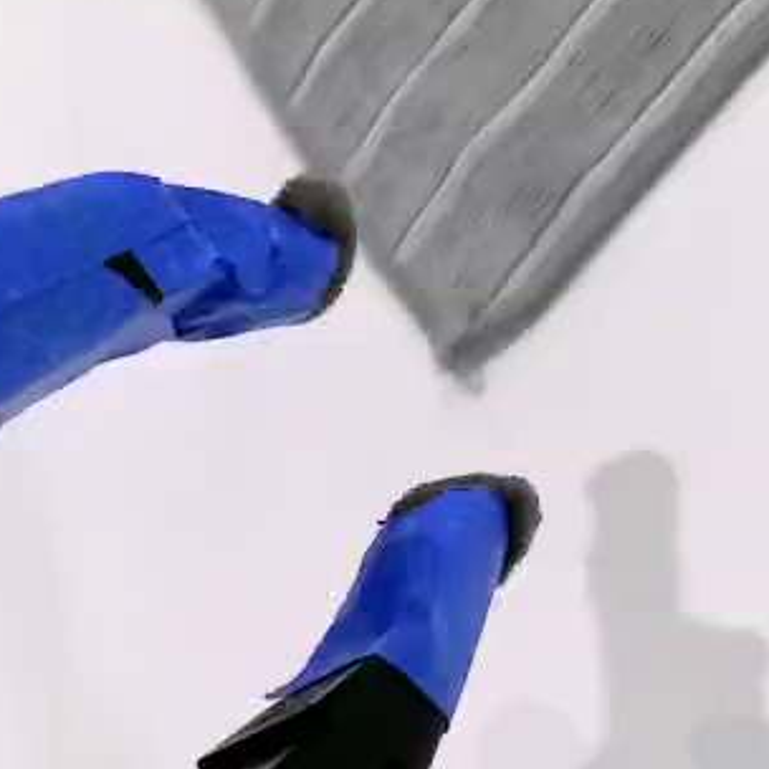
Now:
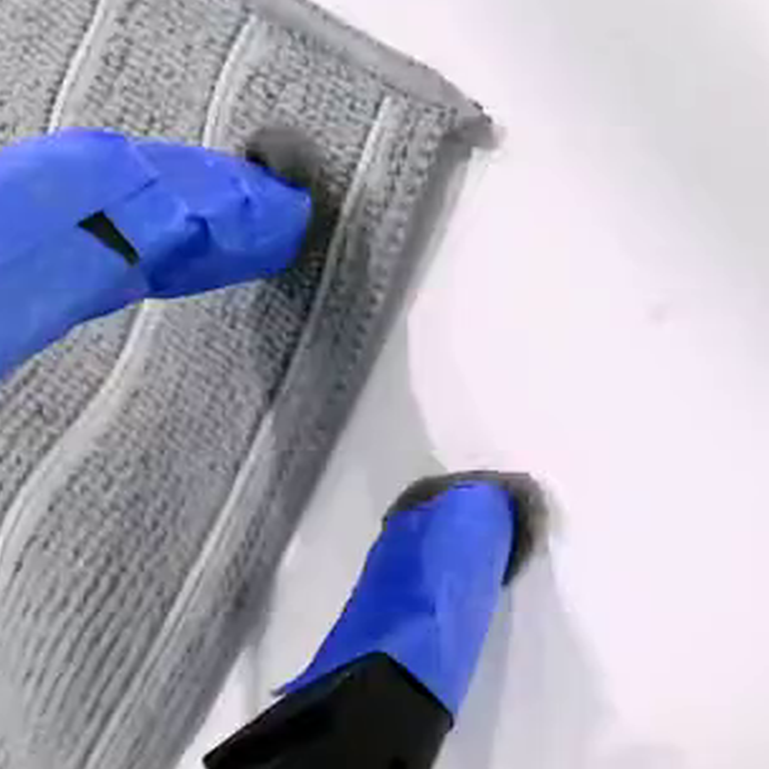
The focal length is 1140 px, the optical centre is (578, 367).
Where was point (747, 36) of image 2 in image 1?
out of view
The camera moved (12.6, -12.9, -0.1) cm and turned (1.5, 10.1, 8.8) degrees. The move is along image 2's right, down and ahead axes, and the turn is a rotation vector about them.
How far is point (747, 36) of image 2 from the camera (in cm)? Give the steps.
In image 1: out of view, so can't triangulate
Depth ≈ 13.5 cm
